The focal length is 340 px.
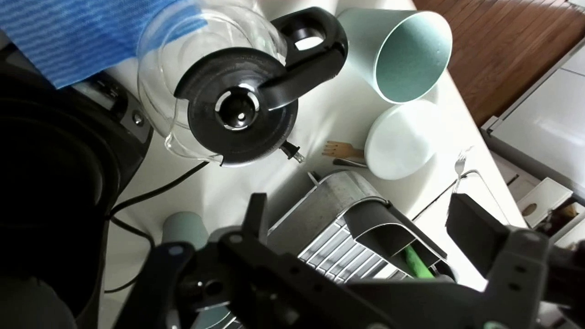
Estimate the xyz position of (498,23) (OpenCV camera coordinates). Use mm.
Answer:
(1039, -730, 1713)

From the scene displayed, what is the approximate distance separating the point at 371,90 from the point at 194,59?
0.820 ft

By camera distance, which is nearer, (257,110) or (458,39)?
(257,110)

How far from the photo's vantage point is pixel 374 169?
1.690 feet

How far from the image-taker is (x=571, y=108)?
184.6 cm

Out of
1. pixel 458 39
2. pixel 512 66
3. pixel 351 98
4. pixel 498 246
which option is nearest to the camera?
pixel 498 246

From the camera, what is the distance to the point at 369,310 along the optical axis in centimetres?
7.4

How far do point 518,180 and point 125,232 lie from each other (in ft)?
6.59

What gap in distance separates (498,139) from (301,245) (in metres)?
2.01

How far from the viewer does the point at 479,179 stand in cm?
70.9

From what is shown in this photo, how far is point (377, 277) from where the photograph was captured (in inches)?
27.27

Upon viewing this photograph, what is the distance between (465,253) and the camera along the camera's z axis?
144mm

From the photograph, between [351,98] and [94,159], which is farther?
[351,98]

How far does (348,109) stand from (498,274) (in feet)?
1.35

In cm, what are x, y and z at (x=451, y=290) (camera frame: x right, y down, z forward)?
(4.3, 3.4, 9.2)

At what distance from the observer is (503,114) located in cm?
207.0

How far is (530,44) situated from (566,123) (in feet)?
1.58

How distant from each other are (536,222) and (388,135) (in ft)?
4.71

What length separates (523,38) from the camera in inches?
71.89

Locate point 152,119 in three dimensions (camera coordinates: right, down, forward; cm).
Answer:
(-15.9, -5.3, 37.4)

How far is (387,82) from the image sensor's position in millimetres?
370

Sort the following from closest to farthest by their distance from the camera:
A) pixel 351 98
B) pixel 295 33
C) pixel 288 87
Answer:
pixel 288 87 → pixel 295 33 → pixel 351 98
